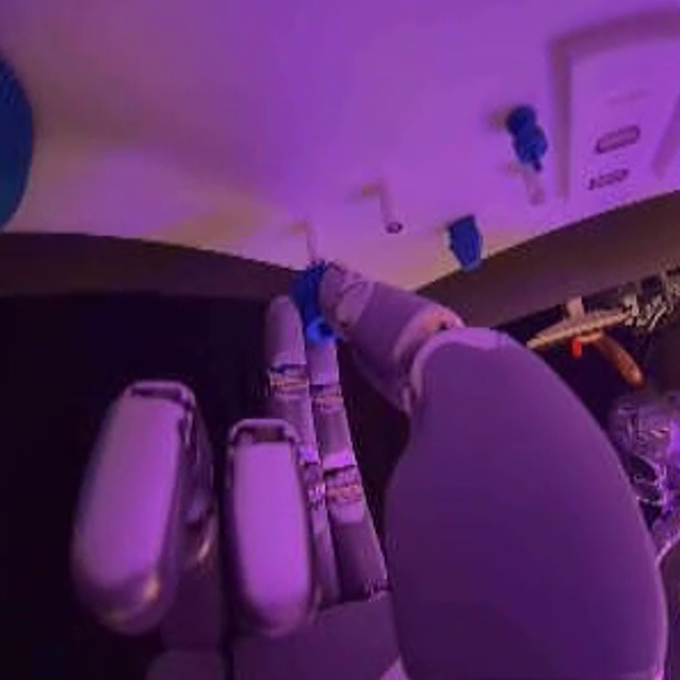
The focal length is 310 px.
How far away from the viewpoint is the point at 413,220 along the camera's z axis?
0.18 m

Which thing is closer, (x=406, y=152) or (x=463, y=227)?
(x=406, y=152)

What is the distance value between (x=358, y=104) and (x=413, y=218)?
84mm

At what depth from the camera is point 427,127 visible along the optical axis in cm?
11.0

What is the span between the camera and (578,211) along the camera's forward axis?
175 millimetres

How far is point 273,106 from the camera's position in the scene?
0.299 feet

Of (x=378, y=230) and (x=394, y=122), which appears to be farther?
(x=378, y=230)

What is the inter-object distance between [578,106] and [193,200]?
15.2 cm

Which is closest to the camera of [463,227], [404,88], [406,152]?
[404,88]

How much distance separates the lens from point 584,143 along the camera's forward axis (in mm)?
105

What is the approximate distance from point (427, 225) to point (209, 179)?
12.5 centimetres

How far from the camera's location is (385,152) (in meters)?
0.12

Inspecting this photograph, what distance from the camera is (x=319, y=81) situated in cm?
8.6

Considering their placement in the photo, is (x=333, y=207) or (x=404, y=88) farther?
(x=333, y=207)

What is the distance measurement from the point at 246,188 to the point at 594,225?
0.850 feet

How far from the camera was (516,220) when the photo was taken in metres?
0.19

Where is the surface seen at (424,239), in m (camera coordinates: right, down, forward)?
(0.054, -0.055, 0.198)

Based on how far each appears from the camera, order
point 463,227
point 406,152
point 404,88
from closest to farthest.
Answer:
point 404,88
point 406,152
point 463,227

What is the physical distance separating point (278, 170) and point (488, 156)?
0.307 feet

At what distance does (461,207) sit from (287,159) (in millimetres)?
104

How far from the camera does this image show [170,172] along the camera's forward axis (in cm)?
10.1

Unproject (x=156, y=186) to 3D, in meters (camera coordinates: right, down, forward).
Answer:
(-0.069, -0.048, 0.104)

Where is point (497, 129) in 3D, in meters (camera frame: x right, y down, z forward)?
(0.063, -0.075, 0.112)
